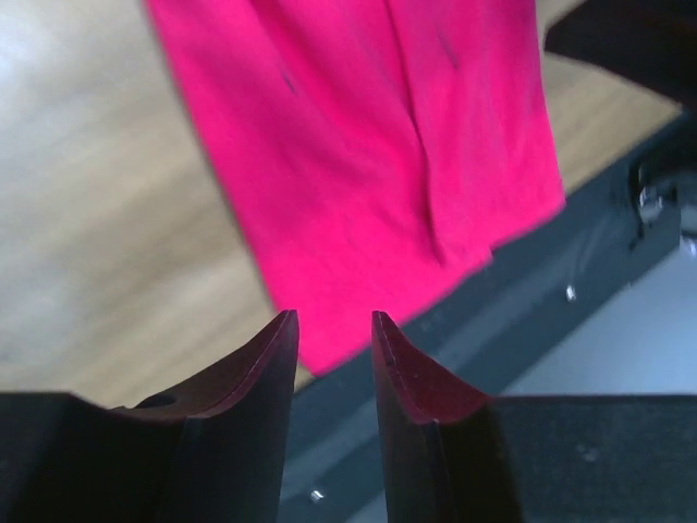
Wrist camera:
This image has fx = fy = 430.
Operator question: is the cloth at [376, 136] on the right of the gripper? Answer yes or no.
Yes
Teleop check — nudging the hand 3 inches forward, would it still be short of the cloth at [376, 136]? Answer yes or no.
Yes
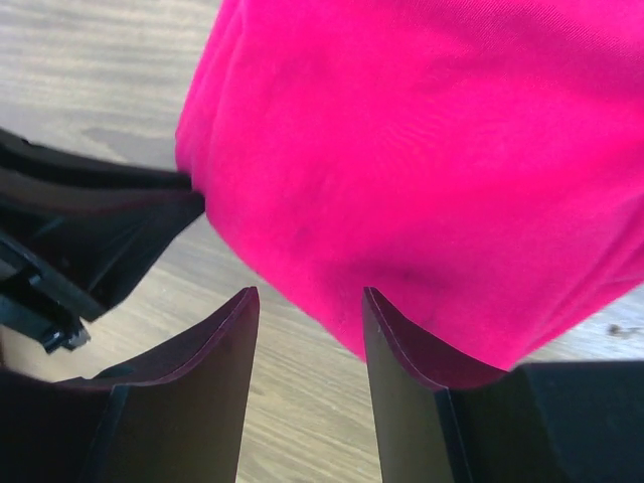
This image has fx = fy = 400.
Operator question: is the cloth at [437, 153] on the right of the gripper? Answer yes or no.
Yes
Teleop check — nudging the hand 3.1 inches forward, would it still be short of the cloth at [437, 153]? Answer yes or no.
No
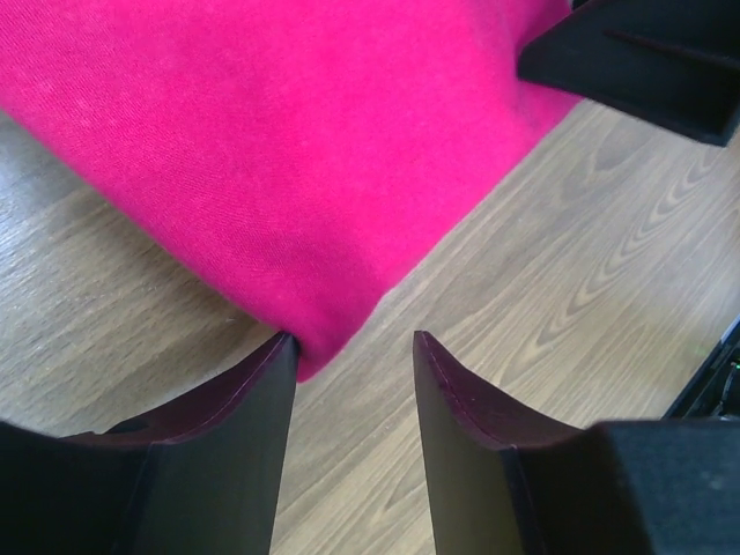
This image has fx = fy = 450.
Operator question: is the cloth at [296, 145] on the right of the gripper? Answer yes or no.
No
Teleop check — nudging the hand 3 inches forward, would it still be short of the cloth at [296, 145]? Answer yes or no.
No
